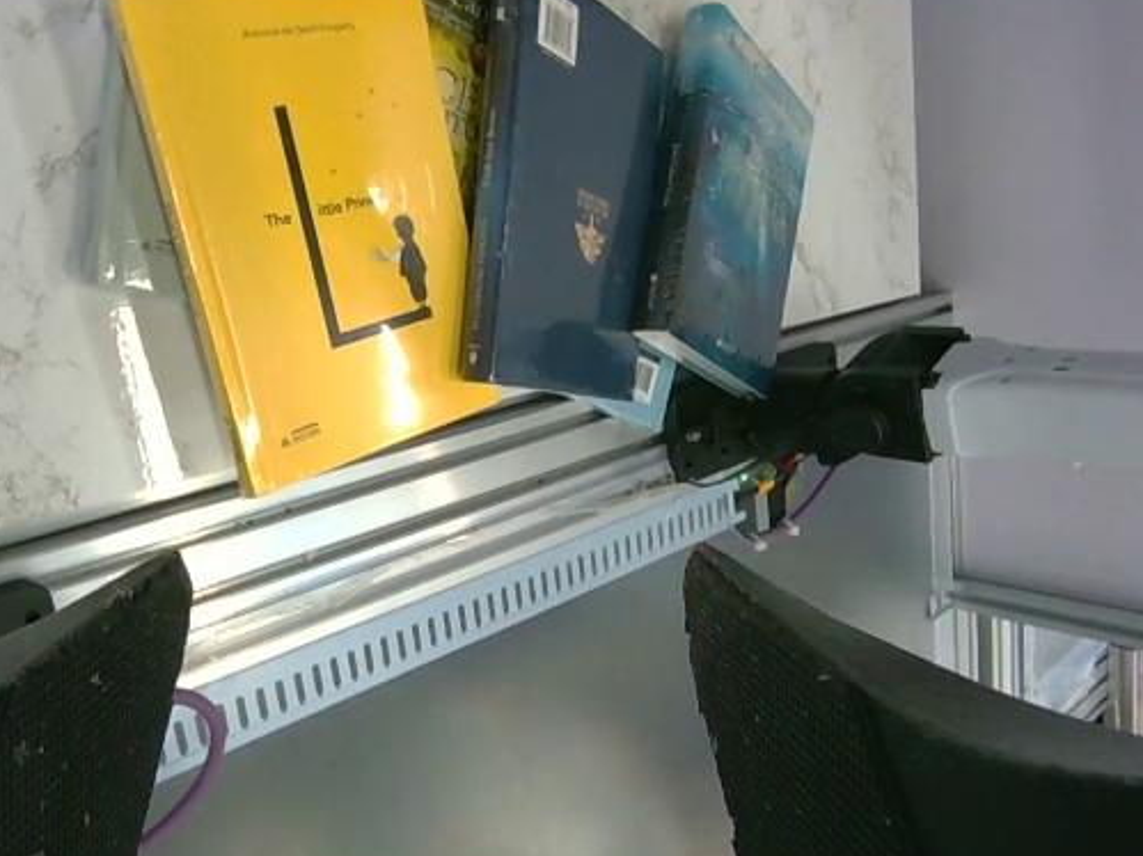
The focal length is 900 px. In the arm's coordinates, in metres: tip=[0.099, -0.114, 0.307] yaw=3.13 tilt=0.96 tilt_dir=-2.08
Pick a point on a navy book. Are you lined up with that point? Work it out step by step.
Navy book: pixel (569, 156)
Going straight down, the gripper lands at: (52, 447)
Gap right in the picture ≈ 0.257 m
Gap up in the picture ≈ 0.150 m
Picture right, in the arm's axes = (cos(yaw), sin(yaw)) = (cos(3.13), sin(3.13)) = (-1.000, 0.012)
Picture up, in the arm's axes = (-sin(yaw), cos(yaw)) = (-0.012, -1.000)
Move = gap right × picture right + gap up × picture up = 0.257 × (-1.000, 0.012) + 0.150 × (-0.012, -1.000) = (-0.259, -0.147) m
Target = tip + move = (0.099, -0.114) + (-0.259, -0.147) = (-0.160, -0.261) m
Length of the move = √((-0.259)² + (-0.147)²) = 0.298 m
Lined up (within 0.02 m)? 0.298 ≥ 0.02, so no
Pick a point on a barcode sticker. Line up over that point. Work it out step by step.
Barcode sticker: pixel (557, 33)
Going straight down, the gripper lands at: (52, 447)
Gap right in the picture ≈ 0.241 m
Gap up in the picture ≈ 0.210 m
Picture right, in the arm's axes = (cos(yaw), sin(yaw)) = (cos(3.13), sin(3.13)) = (-1.000, 0.012)
Picture up, in the arm's axes = (-sin(yaw), cos(yaw)) = (-0.012, -1.000)
Move = gap right × picture right + gap up × picture up = 0.241 × (-1.000, 0.012) + 0.210 × (-0.012, -1.000) = (-0.244, -0.207) m
Target = tip + move = (0.099, -0.114) + (-0.244, -0.207) = (-0.145, -0.321) m
Length of the move = √((-0.244)² + (-0.207)²) = 0.320 m
Lined up to begin with (within 0.02 m)? 0.320 ≥ 0.02, so no
